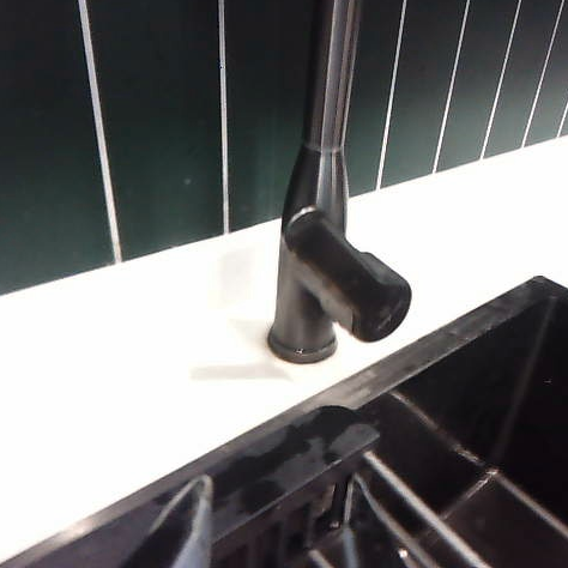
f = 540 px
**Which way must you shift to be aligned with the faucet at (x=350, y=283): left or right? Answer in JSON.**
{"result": "right"}

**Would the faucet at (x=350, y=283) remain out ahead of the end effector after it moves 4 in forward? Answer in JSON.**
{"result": true}

